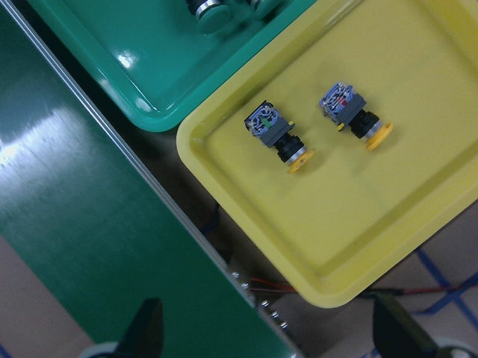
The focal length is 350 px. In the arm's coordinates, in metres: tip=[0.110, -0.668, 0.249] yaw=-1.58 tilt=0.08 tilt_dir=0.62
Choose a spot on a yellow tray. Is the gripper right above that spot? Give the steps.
Yellow tray: at (418, 187)
Spot straight below the gripper: (261, 227)
Error right in the image: about 0.175 m
Error up in the image: about 0.039 m
Image right, in the arm's axes = (cos(yaw), sin(yaw)) = (cos(-1.58), sin(-1.58)) = (-0.009, -1.000)
Image up, in the arm's axes = (-sin(yaw), cos(yaw)) = (1.000, -0.009)
Move = error right * image right + error up * image up = 0.175 * (-0.009, -1.000) + 0.039 * (1.000, -0.009) = (0.037, -0.175) m
Target = tip + move = (0.110, -0.668) + (0.037, -0.175) = (0.147, -0.843) m
Distance to move = sqrt(0.037^2 + (-0.175)^2) = 0.179 m
Lined up (within 0.02 m)? 0.179 >= 0.02, so no
